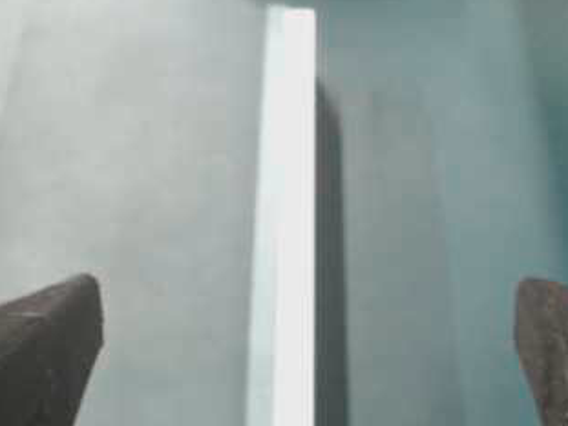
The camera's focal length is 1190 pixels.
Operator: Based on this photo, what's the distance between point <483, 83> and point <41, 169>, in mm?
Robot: 252 millimeters
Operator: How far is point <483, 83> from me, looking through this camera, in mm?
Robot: 678 millimeters
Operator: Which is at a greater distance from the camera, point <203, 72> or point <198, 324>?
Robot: Point <203, 72>
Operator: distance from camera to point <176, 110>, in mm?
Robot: 667 millimeters
